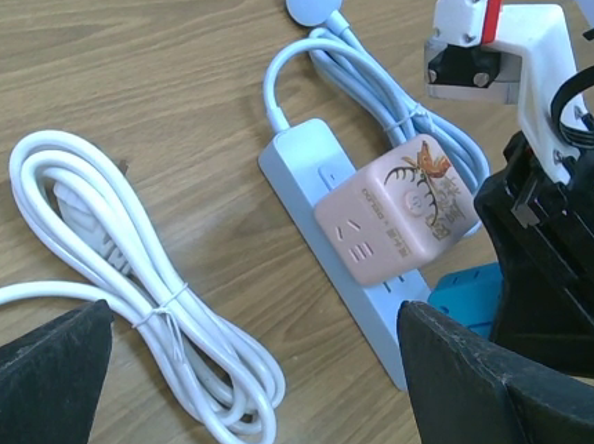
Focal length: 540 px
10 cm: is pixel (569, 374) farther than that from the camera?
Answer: yep
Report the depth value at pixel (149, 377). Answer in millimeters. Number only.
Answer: 260
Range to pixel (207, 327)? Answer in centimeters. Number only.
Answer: 25.1
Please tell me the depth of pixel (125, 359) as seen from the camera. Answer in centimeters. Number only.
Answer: 25.8
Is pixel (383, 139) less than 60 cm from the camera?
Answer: yep
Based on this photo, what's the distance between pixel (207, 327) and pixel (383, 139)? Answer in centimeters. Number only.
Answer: 21.0
